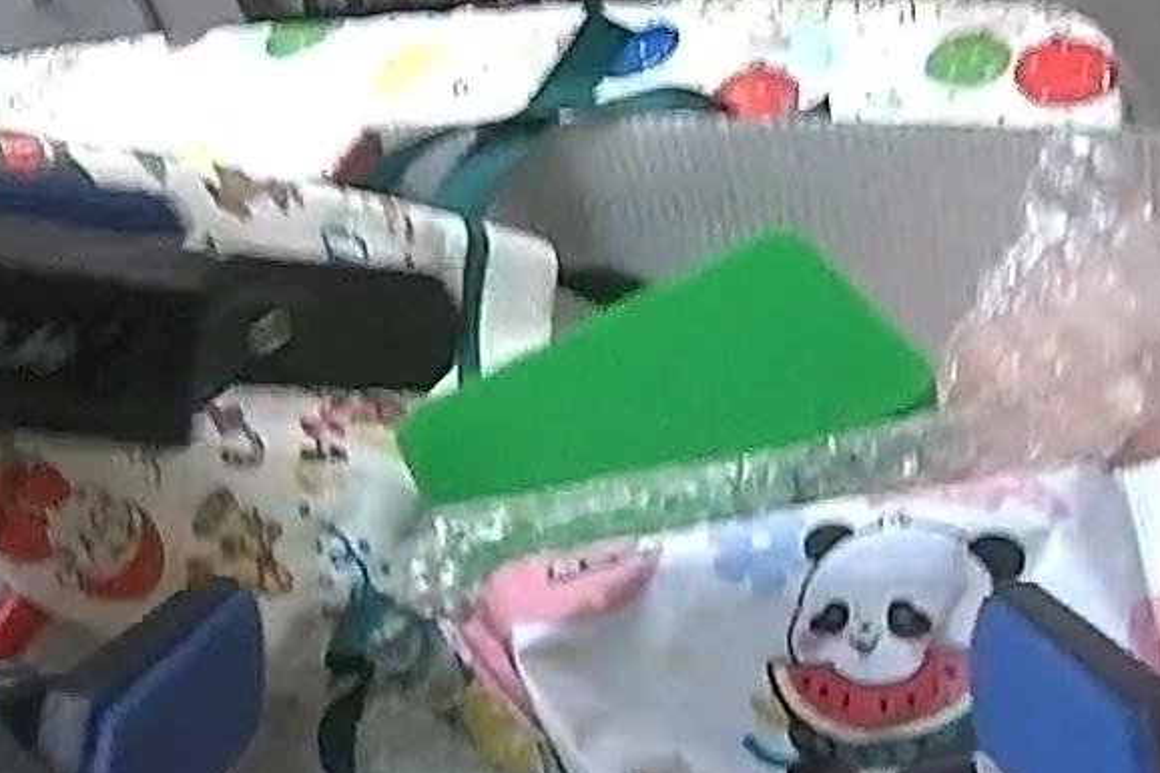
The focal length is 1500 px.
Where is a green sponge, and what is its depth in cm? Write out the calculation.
Location: (751, 350)
Edges: (397, 439), (879, 313)
Span in the image = √((879 - 397)² + (439 - 313)²) = 498 px
Real span ≈ 11.0 cm
Distance = focal length × real span / span in the image = 1500 × 11.0 / 498 = 33.1 cm
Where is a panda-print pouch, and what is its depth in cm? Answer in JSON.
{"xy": [751, 695], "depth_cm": 24.5}
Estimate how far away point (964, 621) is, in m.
0.246
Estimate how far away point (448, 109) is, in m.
0.636
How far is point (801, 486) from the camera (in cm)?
27.0
